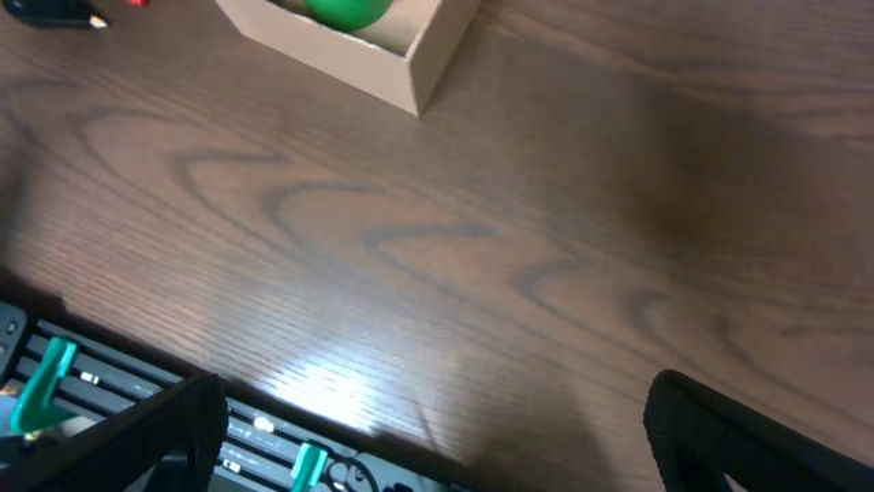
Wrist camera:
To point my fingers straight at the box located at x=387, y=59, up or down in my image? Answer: Up.
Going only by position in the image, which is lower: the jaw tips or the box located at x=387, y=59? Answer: The jaw tips.
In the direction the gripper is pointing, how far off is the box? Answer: 10.6 inches.
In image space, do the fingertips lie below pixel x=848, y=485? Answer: No.
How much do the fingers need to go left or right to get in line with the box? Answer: Left: 1.4 inches.
